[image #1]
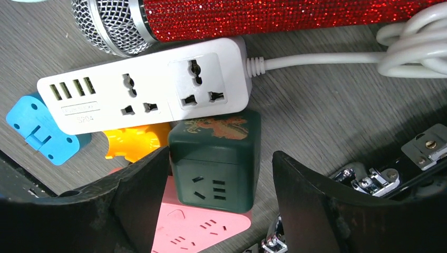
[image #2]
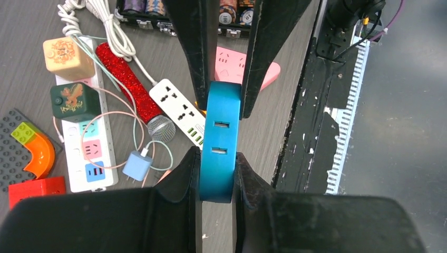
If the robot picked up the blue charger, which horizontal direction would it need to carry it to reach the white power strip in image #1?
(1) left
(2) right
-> 2
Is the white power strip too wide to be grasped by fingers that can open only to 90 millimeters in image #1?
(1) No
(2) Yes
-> 1
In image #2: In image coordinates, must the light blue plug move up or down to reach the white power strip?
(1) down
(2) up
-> 2
